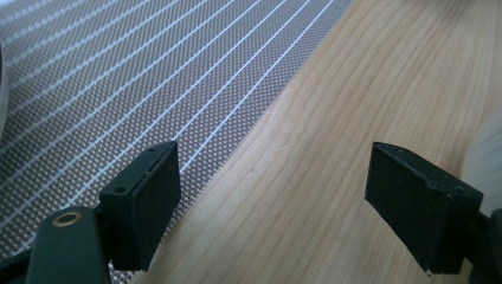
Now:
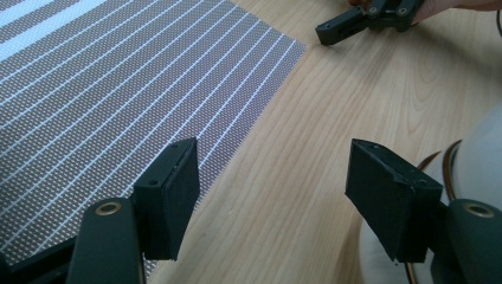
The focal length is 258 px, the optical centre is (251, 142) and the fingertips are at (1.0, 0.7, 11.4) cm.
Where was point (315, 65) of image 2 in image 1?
[379, 1]
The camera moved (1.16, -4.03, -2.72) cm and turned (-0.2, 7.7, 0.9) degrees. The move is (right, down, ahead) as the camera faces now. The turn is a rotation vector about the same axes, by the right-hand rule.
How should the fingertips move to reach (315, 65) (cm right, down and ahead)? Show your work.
Same point in image 1: (379, 1)
Lens distortion: small
Corrected for the turn = (379, 1) rotated by (0.2, -7.7, -0.9) degrees = (336, 6)
Shift in y = 6 − 65 = -59 px
Pixels from centre = 6 − 142 = -136 px
Depth = (focal length × move down − pixels from centre × move ahead) ÷ shift = (258 × (-4.03) − (-136) × (-2.72)) ÷ (-59) = (-1039.74 − 369.92) ÷ (-59) = -1409.66 ÷ (-59) = 23.9 cm
Right of the camera = (x − centre x) × depth ÷ focal length = (315 − 251) × 23.9 ÷ 258 = 5.9 cm
Down from the camera = (y − centre y) × depth ÷ focal length = (65 − 142) × 23.9 ÷ 258 = -7.1 cm
From the fingertips = (right, down, depth) − fingertips = (5.9, -7.1, 23.9) − (1.0, 0.7, 11.4) = (4.9, -7.8, 12.5) cm
Between the fingers? no
